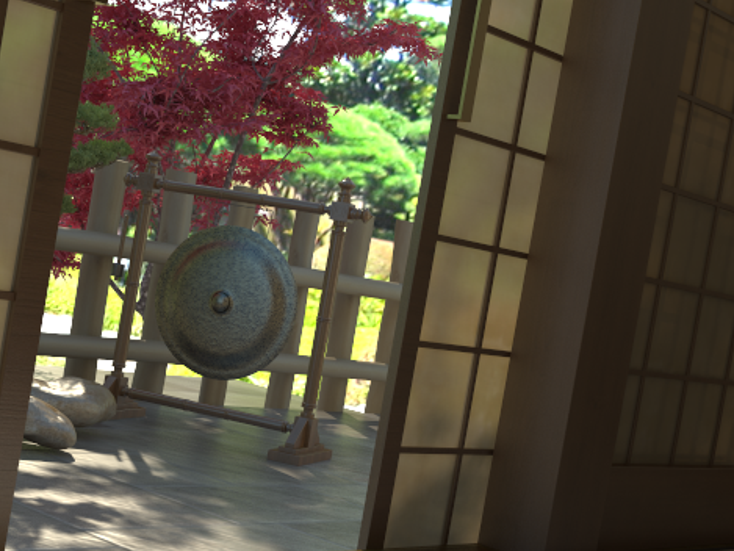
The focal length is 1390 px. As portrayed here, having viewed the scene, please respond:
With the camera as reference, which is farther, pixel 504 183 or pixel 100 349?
pixel 100 349

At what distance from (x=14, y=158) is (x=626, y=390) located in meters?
2.04

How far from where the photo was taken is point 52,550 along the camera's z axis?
9.88 ft

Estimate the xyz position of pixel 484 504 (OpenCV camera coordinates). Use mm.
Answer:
(291, 575, 3521)

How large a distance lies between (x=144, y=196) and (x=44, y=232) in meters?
3.05

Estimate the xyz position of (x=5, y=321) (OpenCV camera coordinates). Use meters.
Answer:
(-0.62, 0.08, 2.33)

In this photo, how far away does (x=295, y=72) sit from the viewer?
283 inches

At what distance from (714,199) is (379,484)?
4.76ft

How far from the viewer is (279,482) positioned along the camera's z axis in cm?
451

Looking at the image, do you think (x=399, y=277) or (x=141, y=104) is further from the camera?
(x=399, y=277)

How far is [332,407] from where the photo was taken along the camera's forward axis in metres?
7.13

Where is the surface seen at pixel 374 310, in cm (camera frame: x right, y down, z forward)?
(5, 27, 1052)

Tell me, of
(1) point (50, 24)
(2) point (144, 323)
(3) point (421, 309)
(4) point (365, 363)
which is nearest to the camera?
(1) point (50, 24)

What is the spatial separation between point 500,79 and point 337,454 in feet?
8.04

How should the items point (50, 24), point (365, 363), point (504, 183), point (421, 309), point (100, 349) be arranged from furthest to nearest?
point (365, 363) > point (100, 349) > point (504, 183) > point (421, 309) > point (50, 24)

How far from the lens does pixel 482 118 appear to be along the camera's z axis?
3321 millimetres

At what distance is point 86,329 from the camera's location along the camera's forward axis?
580cm

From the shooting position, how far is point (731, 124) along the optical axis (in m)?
4.05

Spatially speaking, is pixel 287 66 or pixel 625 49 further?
pixel 287 66

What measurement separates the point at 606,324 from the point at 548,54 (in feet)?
2.23

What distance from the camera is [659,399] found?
395cm

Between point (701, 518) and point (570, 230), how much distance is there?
46.2 inches

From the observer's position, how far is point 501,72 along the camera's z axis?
3.35 metres
